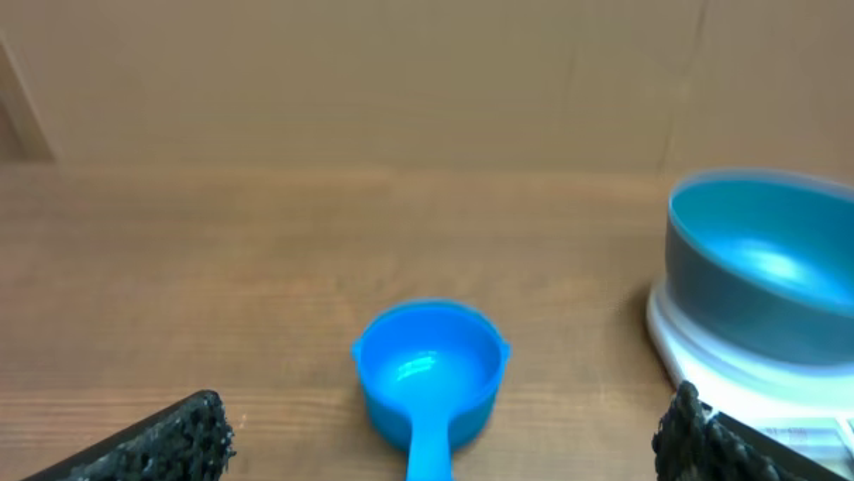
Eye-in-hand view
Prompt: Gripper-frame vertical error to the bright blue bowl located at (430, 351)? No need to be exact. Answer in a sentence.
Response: In the gripper's frame, the vertical correction needed to align with the bright blue bowl located at (430, 351) is 5 inches down.

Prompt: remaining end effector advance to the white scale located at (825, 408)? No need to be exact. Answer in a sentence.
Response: For the fingertips to be even with the white scale located at (825, 408), the arm must advance 5 inches.

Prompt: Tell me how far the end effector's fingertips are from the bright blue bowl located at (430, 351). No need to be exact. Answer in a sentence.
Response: Measured from the fingertips, the bright blue bowl located at (430, 351) is 9 inches away.

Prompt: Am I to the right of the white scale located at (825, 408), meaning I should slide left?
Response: No.

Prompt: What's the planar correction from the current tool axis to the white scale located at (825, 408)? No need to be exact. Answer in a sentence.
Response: To line the gripper up with the white scale located at (825, 408) in its own frame, it should move 9 inches right and 5 inches down.

